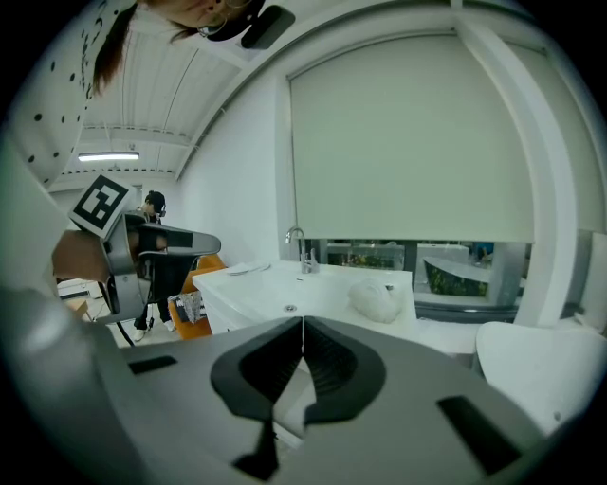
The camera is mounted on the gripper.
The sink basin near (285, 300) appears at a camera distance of 47 cm.
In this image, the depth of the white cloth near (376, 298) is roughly 36 cm.
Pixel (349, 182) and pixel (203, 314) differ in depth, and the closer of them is pixel (349, 182).
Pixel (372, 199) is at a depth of 73 cm.
